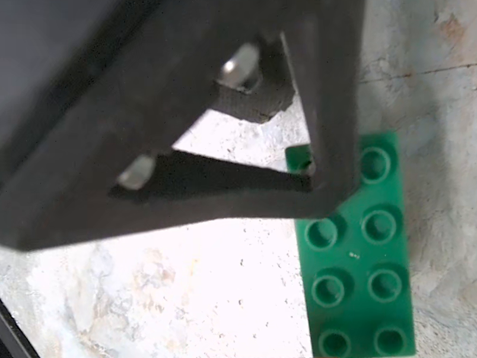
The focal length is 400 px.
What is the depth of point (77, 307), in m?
0.184
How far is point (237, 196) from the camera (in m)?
0.084
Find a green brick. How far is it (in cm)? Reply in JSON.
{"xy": [355, 244], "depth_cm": 11.9}
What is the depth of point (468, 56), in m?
0.136
